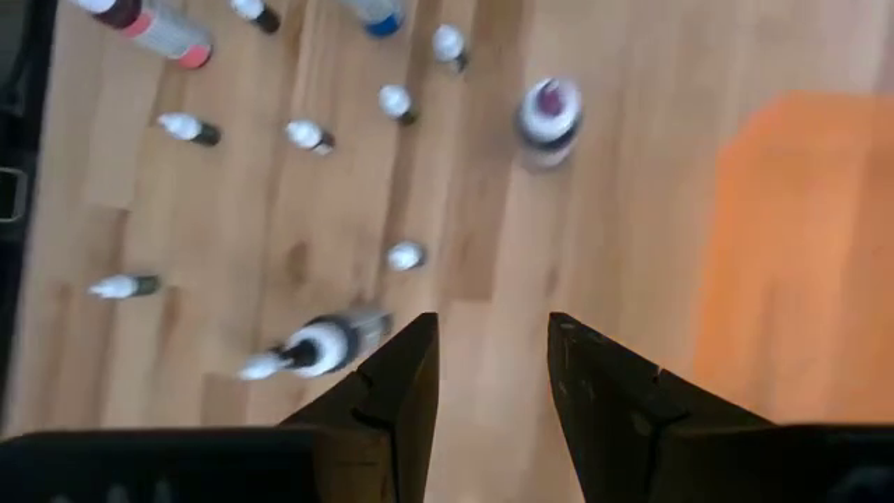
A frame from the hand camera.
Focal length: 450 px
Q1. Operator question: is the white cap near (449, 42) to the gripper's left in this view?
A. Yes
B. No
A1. A

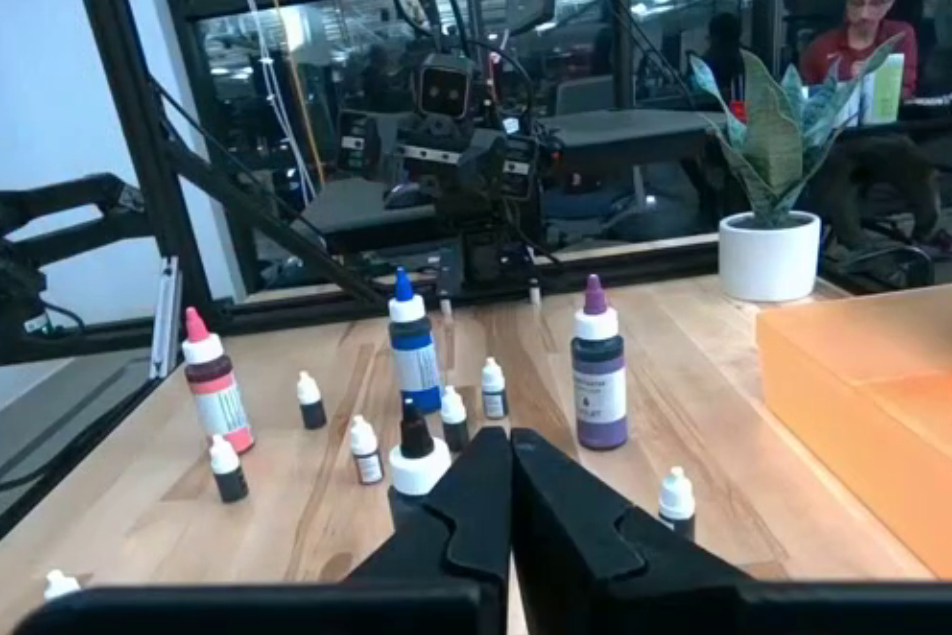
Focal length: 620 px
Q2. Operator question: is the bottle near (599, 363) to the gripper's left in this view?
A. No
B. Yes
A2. A

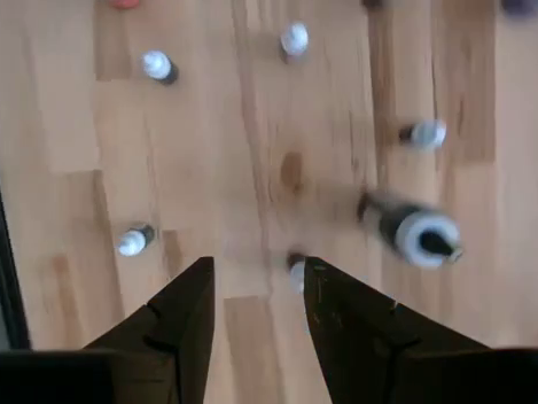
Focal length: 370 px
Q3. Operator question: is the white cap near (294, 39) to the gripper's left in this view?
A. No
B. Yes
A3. A

